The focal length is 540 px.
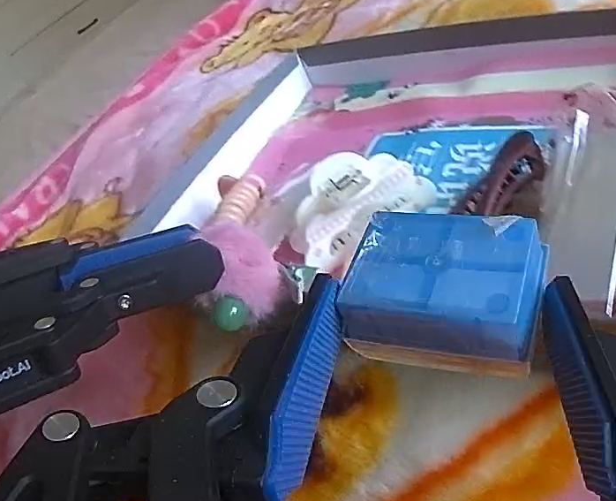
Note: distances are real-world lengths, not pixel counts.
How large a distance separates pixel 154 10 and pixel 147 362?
1149 mm

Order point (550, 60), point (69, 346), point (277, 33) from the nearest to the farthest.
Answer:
1. point (69, 346)
2. point (550, 60)
3. point (277, 33)

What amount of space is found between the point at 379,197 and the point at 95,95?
753 millimetres

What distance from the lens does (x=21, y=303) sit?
20.3 centimetres

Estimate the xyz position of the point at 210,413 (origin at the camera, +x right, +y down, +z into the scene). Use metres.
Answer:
(-0.016, 0.026, 0.083)

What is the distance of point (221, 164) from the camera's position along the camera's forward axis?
0.366 metres

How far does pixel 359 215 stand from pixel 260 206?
87 millimetres

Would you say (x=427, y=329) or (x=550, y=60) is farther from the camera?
(x=550, y=60)

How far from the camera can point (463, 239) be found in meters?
0.117

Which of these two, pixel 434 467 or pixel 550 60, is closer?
pixel 434 467

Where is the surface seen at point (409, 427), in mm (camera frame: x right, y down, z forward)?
(35, 68, 197)

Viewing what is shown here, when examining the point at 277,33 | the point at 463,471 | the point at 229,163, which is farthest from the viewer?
the point at 277,33

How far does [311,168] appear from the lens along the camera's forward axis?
1.131 ft

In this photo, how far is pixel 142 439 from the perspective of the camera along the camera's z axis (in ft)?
0.275

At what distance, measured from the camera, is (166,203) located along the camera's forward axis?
331 mm

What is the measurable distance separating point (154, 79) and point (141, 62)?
271 mm

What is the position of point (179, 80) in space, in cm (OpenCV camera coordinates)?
(-15.9, -19.1, 61.0)

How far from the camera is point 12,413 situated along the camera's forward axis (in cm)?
31.2

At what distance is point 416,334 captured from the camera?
0.113 m

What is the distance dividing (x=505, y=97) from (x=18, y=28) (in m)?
2.370

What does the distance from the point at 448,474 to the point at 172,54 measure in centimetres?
65.5

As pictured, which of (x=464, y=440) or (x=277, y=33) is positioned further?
(x=277, y=33)

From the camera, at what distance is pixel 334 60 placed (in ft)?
1.323
